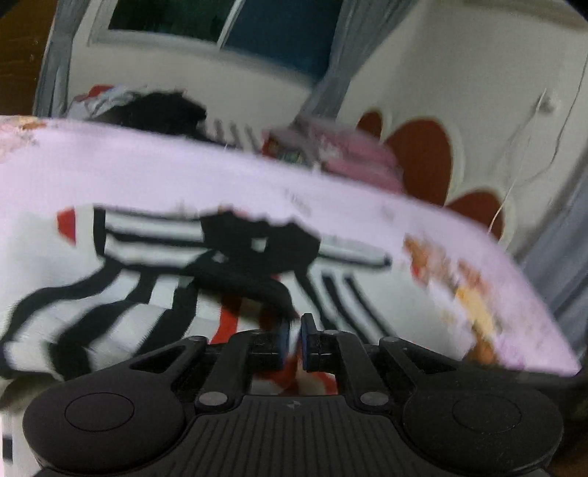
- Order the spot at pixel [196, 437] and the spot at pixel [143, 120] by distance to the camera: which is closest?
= spot at pixel [196, 437]
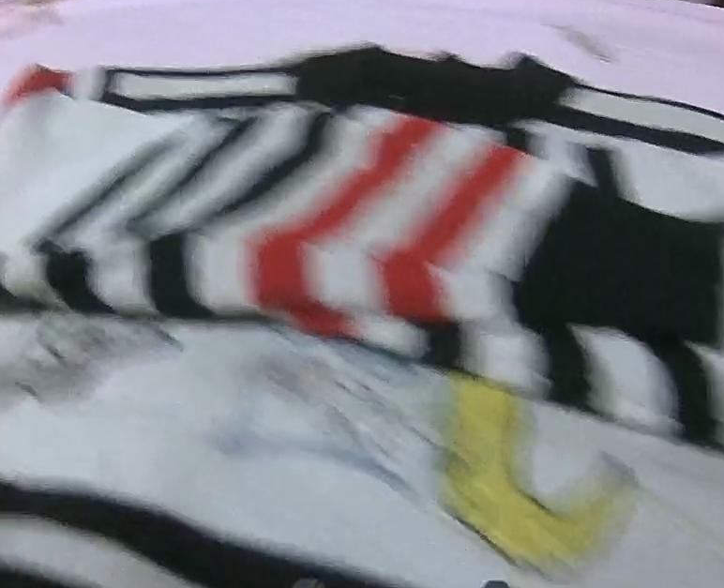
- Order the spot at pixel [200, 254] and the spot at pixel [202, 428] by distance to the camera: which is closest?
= spot at pixel [202, 428]
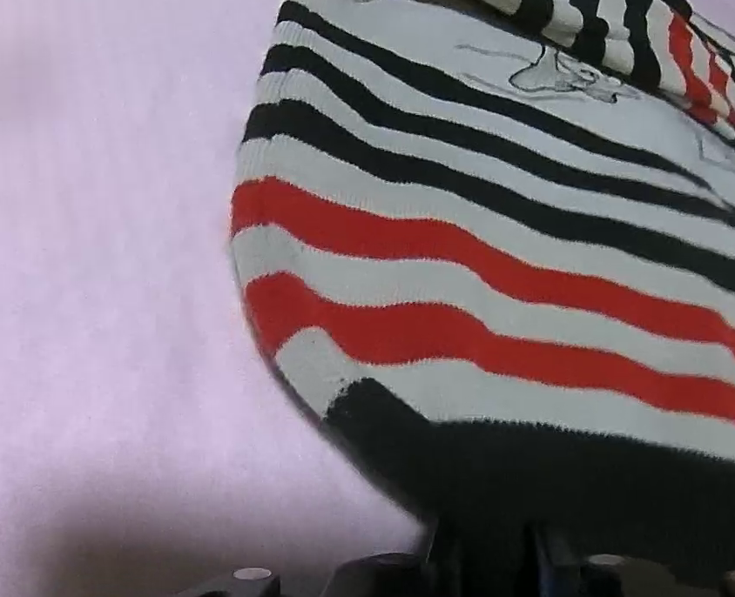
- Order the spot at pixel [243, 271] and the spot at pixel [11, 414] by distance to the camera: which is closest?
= spot at pixel [11, 414]
